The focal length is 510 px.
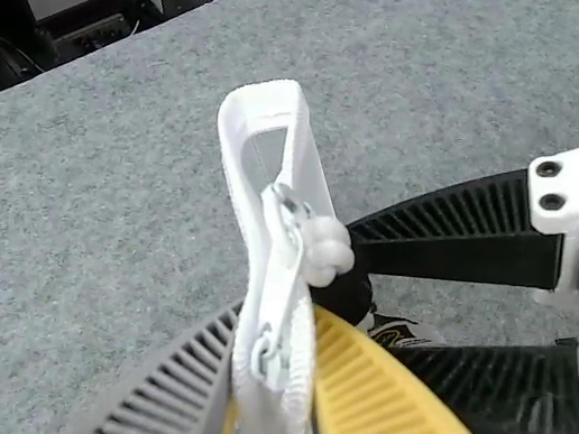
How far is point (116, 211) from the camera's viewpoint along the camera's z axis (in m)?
0.402

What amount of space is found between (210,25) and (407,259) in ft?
1.628

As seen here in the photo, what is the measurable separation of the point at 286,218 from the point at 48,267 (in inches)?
11.78

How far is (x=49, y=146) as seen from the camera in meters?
0.448

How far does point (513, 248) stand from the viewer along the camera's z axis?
13.4cm

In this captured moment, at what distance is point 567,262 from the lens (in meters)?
0.131

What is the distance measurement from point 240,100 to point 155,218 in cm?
26.6

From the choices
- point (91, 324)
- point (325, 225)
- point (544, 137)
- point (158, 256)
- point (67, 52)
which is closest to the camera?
point (325, 225)

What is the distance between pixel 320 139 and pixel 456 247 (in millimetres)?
327

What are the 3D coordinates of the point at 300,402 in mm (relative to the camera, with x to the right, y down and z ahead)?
(2, 38, 105)

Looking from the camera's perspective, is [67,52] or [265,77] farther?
[67,52]

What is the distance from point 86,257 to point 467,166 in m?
0.313

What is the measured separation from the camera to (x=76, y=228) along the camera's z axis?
15.39 inches

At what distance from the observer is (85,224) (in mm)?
393

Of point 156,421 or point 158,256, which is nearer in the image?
point 156,421

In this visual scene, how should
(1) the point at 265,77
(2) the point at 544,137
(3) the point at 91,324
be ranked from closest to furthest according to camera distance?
(3) the point at 91,324, (2) the point at 544,137, (1) the point at 265,77

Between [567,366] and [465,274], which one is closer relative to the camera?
[567,366]

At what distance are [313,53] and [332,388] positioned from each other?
48.4cm

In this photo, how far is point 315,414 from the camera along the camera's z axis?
103 millimetres

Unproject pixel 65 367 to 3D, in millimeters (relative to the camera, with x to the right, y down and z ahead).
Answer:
(-141, 94, 321)

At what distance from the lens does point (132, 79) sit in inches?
20.08

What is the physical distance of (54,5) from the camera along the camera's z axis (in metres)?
1.596

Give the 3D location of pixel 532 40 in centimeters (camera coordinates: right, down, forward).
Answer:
(25.9, -18.8, 54.9)
